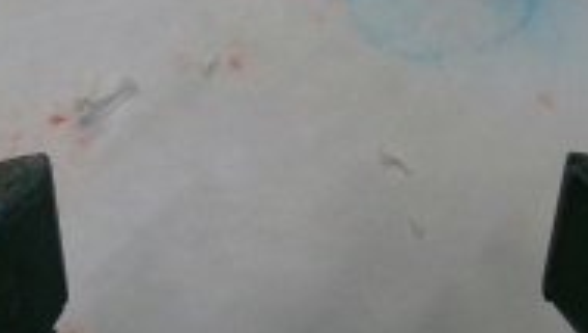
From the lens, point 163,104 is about 6.4 inches away.
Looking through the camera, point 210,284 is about 5.2 inches away.
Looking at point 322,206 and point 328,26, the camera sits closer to point 322,206.
